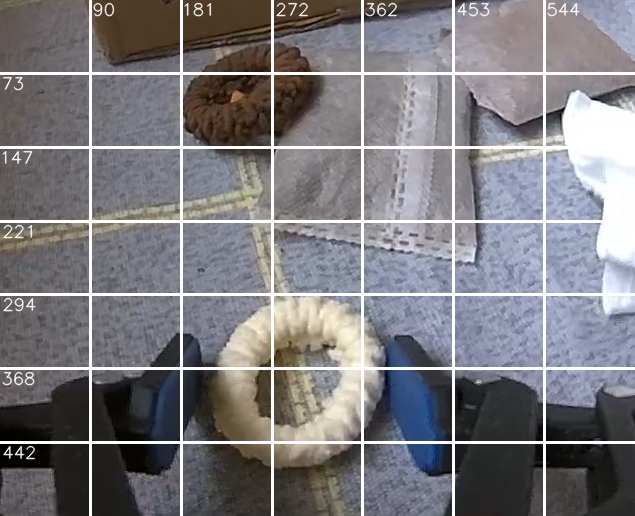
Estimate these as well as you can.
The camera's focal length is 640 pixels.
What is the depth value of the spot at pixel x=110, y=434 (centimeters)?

8.6 cm

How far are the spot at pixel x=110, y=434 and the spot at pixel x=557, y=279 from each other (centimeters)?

14.5 cm

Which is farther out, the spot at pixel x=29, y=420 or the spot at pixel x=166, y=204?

the spot at pixel x=166, y=204

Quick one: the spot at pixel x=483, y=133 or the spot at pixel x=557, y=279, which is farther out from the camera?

the spot at pixel x=483, y=133

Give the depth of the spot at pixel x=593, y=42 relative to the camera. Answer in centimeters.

23.3 cm

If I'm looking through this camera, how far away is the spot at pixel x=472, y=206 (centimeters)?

19.8 cm

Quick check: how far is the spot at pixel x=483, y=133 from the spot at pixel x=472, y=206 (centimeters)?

3.9 cm

